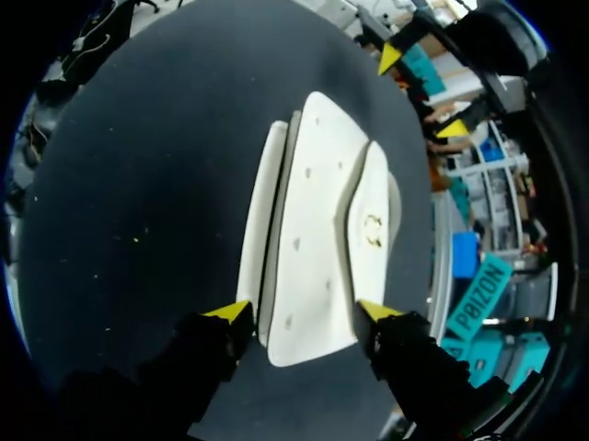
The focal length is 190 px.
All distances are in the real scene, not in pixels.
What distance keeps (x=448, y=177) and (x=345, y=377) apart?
2319 millimetres

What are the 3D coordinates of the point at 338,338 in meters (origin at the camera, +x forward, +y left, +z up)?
(0.127, -0.025, -0.081)

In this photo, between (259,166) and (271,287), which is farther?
(259,166)

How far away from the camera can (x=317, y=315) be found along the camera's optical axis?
0.381 ft

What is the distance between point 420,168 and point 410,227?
0.646ft

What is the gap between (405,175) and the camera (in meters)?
0.35

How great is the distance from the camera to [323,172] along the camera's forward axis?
5.09 inches

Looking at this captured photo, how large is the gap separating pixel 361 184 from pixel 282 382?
203 mm

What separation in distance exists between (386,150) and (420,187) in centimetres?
16.1

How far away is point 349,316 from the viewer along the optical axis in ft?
0.45

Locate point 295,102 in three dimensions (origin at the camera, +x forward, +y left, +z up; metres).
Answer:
(0.194, 0.010, 0.148)

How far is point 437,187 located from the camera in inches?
64.19

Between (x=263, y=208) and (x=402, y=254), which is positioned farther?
(x=402, y=254)

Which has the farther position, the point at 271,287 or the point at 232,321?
the point at 271,287

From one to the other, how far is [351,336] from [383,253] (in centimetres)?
8.2

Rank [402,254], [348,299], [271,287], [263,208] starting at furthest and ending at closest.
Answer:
[402,254] → [263,208] → [348,299] → [271,287]

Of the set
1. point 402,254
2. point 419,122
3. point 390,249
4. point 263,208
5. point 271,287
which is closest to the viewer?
point 271,287

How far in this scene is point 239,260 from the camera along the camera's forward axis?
146mm

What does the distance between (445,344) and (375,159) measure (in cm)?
88.7

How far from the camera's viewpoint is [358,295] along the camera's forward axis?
0.458ft

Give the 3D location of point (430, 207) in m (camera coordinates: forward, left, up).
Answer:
(0.438, -0.331, 0.057)

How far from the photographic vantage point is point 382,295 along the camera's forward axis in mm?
173

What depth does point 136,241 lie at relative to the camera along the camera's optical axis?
3.87 inches
